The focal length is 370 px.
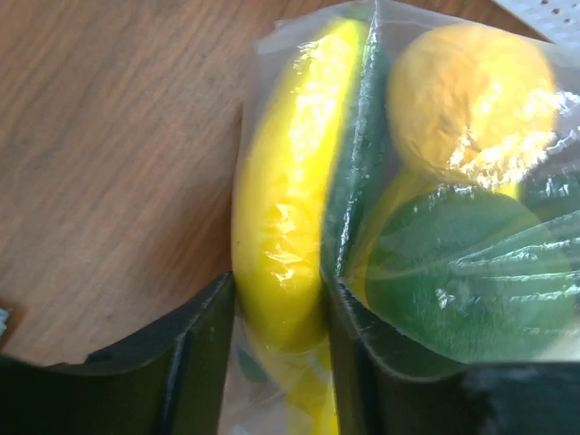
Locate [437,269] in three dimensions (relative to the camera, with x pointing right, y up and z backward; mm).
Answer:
(58, -20, -142)

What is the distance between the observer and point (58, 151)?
0.17 m

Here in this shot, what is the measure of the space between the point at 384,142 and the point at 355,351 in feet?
0.33

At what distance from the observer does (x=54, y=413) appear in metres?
0.04

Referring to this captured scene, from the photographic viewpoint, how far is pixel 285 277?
0.13 metres

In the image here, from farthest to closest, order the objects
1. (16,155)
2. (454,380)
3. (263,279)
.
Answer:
(16,155) → (263,279) → (454,380)

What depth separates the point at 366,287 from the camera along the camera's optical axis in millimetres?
148

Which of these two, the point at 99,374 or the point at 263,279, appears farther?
the point at 263,279

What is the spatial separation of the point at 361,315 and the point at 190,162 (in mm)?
123

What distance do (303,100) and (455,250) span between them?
8.3 centimetres

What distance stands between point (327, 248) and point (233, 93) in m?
0.10

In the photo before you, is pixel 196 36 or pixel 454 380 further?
pixel 196 36

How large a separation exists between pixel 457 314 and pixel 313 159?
0.266 feet

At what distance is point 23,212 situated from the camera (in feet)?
0.57

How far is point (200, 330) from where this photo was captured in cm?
9.2

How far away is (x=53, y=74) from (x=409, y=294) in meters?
0.18

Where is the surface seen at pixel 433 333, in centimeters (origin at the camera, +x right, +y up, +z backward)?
(5.5, -4.4, -13.8)

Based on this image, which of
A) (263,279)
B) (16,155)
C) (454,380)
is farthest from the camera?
(16,155)

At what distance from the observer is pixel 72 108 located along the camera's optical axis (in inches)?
6.83

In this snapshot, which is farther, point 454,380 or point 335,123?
point 335,123

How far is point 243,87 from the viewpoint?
190 millimetres

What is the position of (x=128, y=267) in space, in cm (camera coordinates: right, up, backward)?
(-8.0, -2.5, -18.5)

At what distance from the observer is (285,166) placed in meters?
0.13
